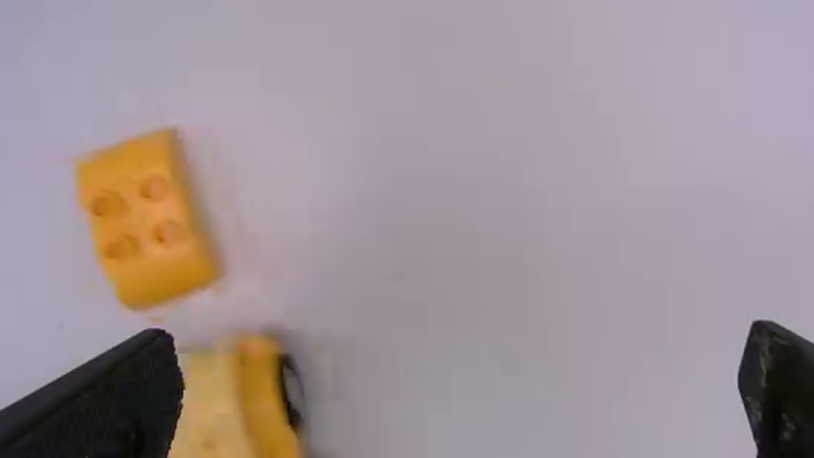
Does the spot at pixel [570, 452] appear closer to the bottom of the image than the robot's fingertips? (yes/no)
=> yes
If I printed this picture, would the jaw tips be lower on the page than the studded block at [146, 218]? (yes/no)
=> yes
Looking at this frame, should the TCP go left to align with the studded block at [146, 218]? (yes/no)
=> yes
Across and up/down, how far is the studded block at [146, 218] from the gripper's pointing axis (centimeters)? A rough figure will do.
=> 10 cm left / 3 cm down
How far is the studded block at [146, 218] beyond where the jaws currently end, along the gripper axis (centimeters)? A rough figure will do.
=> 9 cm
